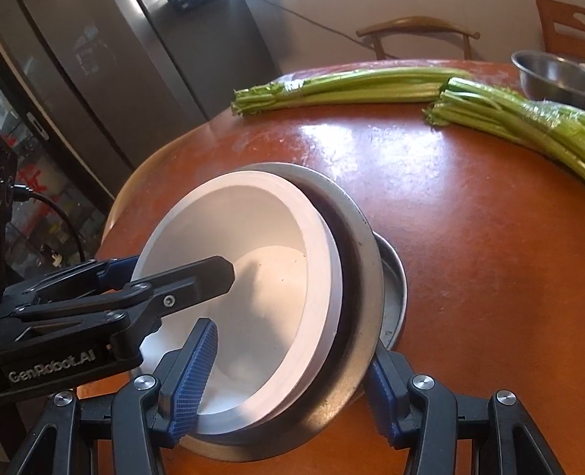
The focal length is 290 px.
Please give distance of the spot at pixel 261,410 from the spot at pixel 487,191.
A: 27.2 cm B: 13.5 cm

A

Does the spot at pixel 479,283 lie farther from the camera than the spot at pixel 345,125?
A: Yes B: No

B

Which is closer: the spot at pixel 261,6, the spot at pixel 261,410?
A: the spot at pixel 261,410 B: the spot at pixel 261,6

A

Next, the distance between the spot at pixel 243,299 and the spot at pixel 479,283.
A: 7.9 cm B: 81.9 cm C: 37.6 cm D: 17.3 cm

D

